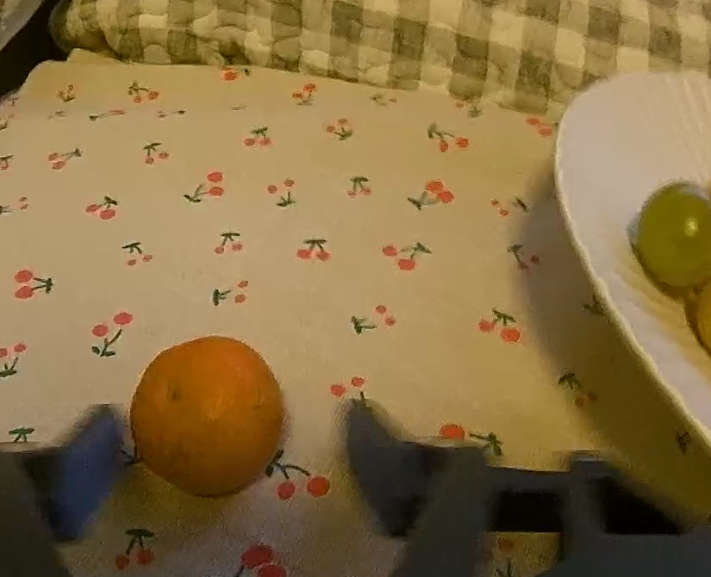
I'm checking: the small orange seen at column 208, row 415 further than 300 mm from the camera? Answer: No.
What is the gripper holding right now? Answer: Nothing; its jaws look open.
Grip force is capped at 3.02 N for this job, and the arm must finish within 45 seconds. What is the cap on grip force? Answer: 3.02 N
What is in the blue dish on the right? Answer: The dish is white; it holds round fruit, including a green one.
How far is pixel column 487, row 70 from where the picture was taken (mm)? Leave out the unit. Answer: 273
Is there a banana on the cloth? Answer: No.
